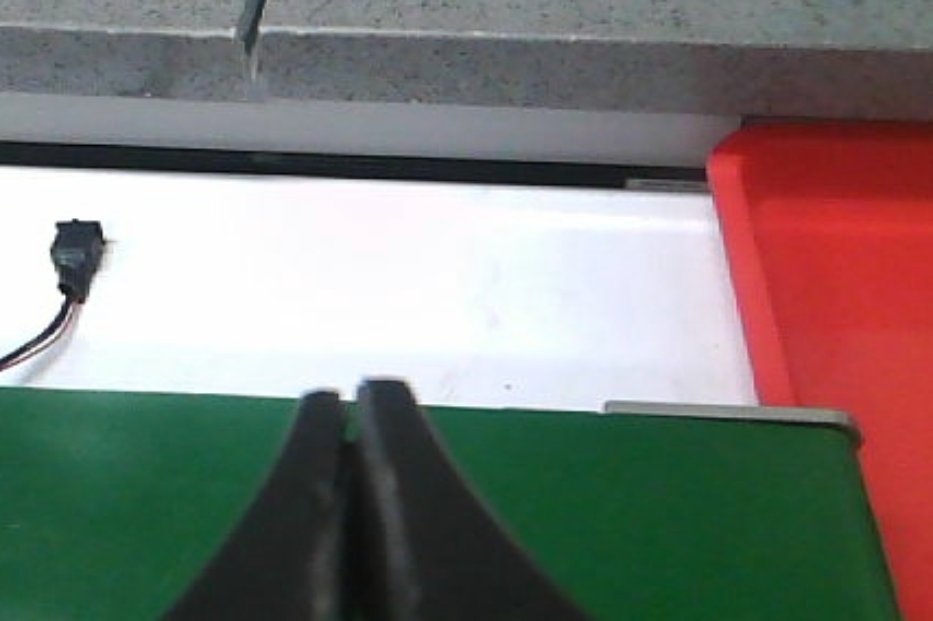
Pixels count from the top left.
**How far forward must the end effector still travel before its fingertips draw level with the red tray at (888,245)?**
34.7 centimeters

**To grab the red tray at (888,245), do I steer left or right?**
right

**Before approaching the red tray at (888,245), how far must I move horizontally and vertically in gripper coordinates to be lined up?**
23.7 centimeters right / 12.9 centimeters down

